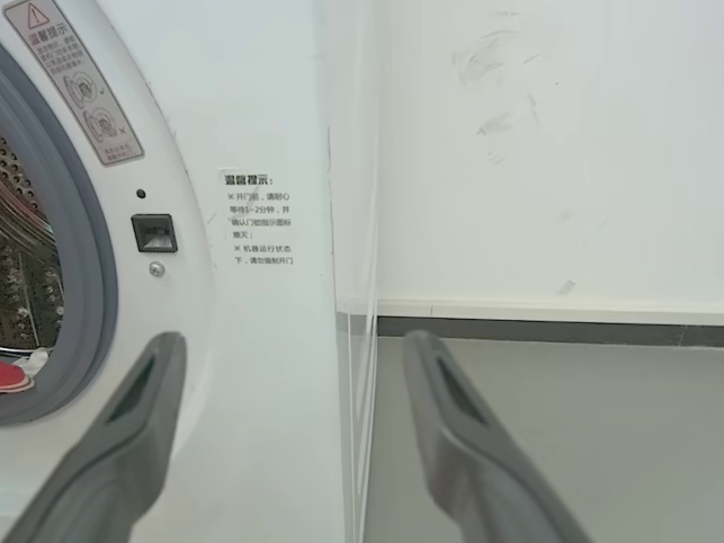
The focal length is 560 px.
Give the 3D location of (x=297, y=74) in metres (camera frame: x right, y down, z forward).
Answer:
(-0.027, -0.080, 0.231)

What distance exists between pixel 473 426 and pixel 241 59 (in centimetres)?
19.2

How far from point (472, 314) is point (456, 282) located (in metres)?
0.067

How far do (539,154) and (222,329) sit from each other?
0.676 m

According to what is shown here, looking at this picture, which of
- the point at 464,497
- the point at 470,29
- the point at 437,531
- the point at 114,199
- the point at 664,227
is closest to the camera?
the point at 464,497

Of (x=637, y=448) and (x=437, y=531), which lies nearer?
(x=437, y=531)

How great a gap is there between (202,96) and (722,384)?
940 mm

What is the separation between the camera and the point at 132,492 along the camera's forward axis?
0.078m

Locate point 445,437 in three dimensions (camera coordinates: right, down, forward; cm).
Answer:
(1.3, 2.6, 8.6)

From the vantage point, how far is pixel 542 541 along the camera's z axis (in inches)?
2.74

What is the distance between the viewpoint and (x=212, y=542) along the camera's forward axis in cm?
40.0

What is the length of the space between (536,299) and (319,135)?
0.790 meters

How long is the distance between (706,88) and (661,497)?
1.744ft

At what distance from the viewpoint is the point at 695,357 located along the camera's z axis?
96.0cm

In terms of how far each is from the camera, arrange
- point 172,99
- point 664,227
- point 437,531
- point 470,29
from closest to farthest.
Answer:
point 172,99
point 437,531
point 470,29
point 664,227

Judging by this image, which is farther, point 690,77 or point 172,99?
point 690,77

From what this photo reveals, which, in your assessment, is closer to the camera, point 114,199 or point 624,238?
point 114,199

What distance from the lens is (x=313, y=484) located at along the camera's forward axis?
1.167 ft

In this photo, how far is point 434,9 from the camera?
0.773m

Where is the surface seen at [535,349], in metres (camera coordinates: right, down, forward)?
(0.294, 0.135, 0.989)

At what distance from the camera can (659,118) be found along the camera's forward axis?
2.681 ft

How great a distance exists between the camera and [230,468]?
35.4 centimetres

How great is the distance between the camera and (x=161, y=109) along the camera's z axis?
0.789 ft
